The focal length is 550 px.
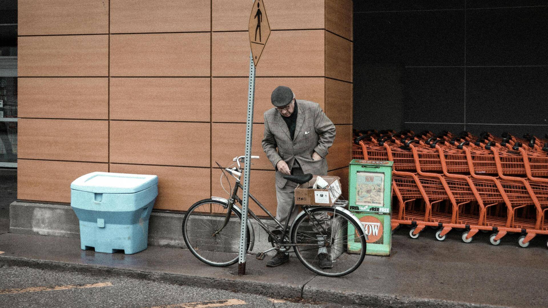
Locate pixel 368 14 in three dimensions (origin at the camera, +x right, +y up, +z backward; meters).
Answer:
(2.18, 3.23, -12.76)

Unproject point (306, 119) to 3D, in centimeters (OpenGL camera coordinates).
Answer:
(37, 38, -611)

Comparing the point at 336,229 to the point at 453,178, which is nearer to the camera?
the point at 336,229

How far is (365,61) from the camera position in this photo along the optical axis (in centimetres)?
1275

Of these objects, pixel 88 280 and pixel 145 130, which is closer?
pixel 88 280

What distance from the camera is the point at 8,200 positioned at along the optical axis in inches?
421

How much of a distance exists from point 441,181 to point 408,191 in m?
0.47

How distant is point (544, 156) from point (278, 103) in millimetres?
3838

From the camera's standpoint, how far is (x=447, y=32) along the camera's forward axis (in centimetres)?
1218

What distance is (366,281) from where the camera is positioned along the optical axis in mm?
5660

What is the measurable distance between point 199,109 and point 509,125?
25.6 feet

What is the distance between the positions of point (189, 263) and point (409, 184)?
10.7 feet

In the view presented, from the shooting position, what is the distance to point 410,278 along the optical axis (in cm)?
576

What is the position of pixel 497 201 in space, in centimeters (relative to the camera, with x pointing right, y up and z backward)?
(297, -63, -732)

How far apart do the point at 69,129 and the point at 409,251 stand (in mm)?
4842

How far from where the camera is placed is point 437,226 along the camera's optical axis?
7.72m

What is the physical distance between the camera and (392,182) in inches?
272

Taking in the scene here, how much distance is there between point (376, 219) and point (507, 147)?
253cm

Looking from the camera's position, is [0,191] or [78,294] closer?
[78,294]

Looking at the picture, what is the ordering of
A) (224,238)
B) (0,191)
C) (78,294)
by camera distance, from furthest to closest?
(0,191)
(224,238)
(78,294)

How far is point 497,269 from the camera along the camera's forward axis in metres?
6.10

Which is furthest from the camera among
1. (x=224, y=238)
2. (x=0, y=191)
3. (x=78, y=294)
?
(x=0, y=191)

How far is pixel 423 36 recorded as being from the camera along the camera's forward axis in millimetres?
12367
